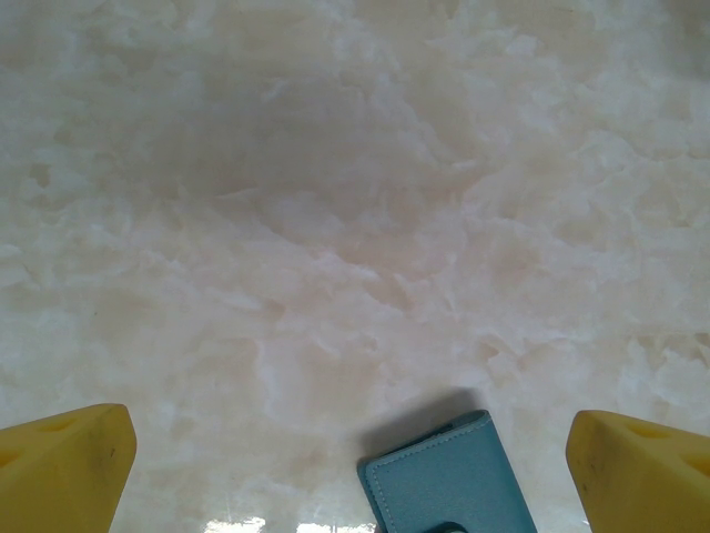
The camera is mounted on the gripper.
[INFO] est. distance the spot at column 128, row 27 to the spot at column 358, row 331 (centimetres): 21.5
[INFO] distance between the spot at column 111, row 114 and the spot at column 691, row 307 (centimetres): 35.4
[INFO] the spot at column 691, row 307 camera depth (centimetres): 25.8
